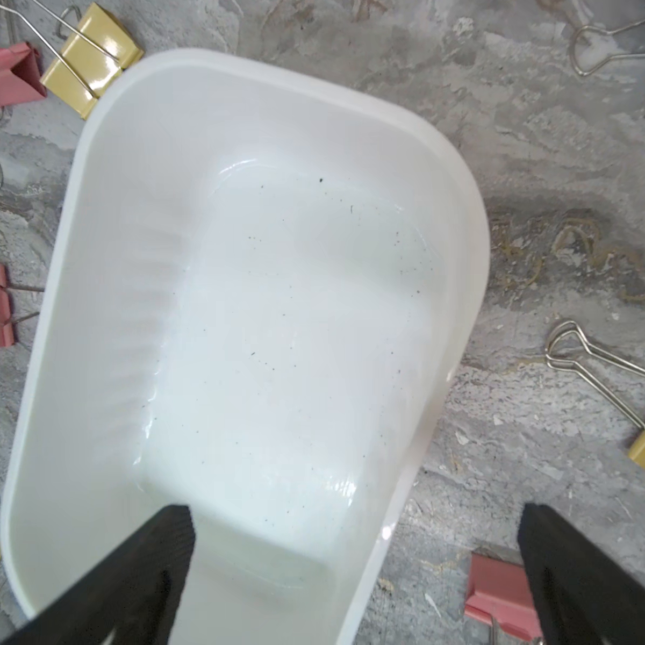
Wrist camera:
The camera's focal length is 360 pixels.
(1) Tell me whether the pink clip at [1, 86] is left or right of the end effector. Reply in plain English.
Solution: Compared with the jaws, the pink clip at [1, 86] is off to the left.
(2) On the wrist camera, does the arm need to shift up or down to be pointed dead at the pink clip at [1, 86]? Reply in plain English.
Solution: In the camera picture, the vertical way to aim at the pink clip at [1, 86] is up.
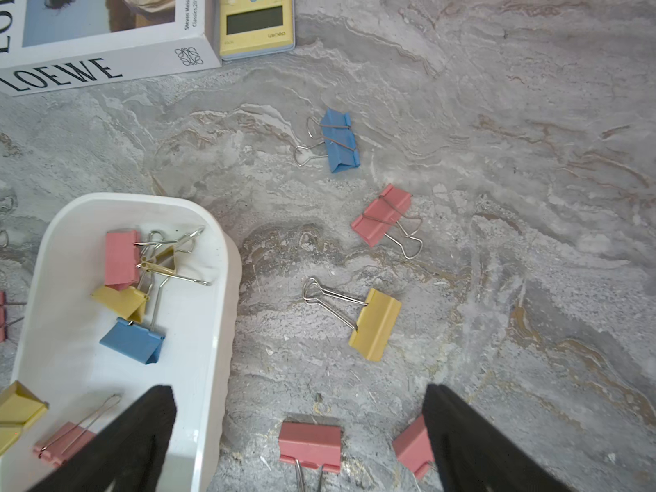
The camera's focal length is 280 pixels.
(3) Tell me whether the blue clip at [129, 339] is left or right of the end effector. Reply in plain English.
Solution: Compared with the jaws, the blue clip at [129, 339] is off to the left.
